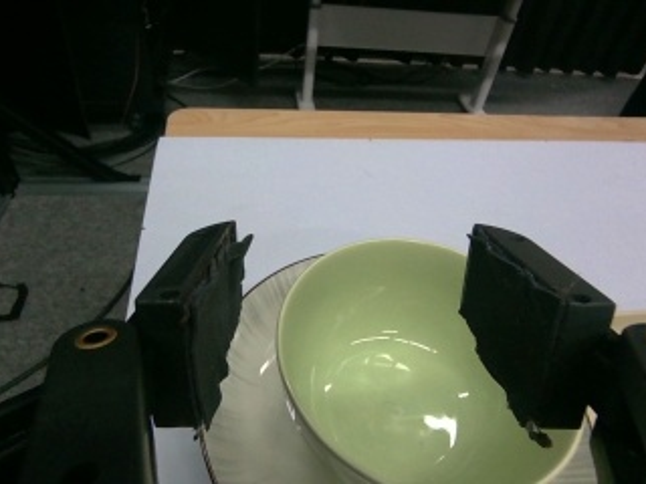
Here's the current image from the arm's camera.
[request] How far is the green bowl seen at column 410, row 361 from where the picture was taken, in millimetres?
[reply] 239 mm
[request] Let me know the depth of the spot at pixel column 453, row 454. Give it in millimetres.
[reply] 210 mm
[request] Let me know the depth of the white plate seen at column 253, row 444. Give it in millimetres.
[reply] 202 mm
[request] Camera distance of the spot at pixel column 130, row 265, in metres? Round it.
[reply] 1.08 m
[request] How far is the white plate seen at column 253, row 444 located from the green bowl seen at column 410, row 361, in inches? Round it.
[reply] 4 in
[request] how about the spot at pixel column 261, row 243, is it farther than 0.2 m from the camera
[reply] yep
